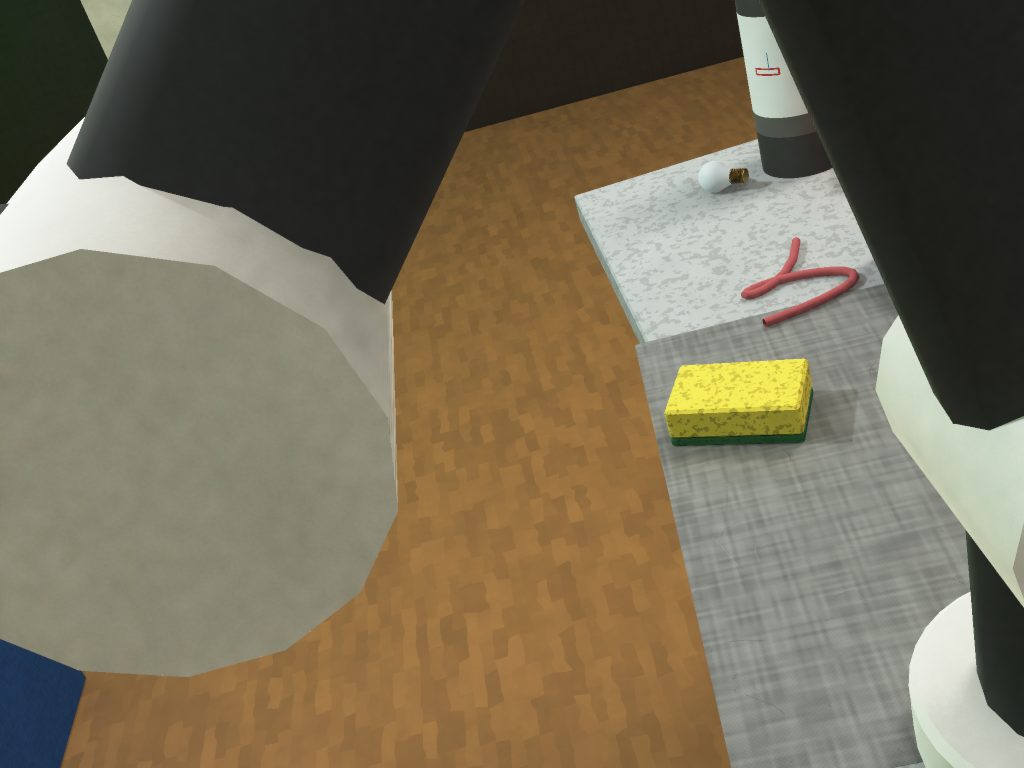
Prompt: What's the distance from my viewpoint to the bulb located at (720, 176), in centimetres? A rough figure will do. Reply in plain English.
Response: Depth: 102cm.

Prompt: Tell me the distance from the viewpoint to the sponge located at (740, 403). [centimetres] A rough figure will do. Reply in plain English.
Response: The depth is 70cm.

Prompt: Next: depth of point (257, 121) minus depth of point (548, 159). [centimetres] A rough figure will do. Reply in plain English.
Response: Looks like -310cm.

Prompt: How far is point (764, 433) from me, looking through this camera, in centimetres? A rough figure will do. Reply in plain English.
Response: 70cm, roughly.

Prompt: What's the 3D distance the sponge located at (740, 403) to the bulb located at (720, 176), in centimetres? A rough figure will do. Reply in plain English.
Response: ~38cm

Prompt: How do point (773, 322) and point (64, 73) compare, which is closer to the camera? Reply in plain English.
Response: Point (773, 322) is nearer the lens.

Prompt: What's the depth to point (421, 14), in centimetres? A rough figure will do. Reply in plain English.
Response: I'd estimate 23cm.

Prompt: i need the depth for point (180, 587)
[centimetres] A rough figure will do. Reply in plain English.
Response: It's roughly 24cm from the lens.

